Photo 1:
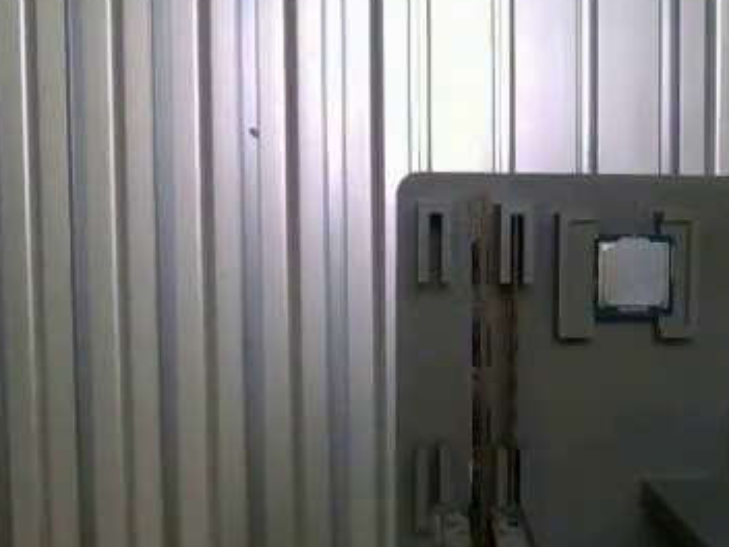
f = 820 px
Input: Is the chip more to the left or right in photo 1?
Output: right
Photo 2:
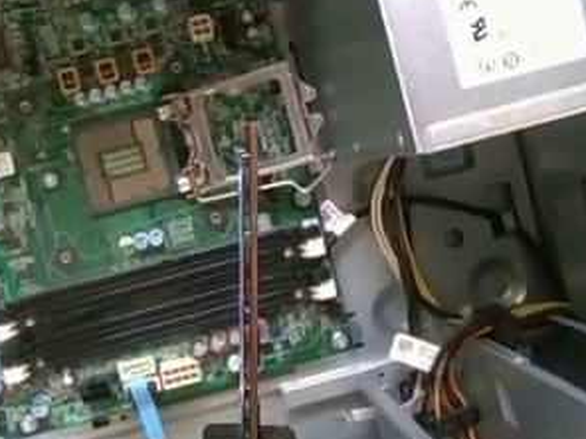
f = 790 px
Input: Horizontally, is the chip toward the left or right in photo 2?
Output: left
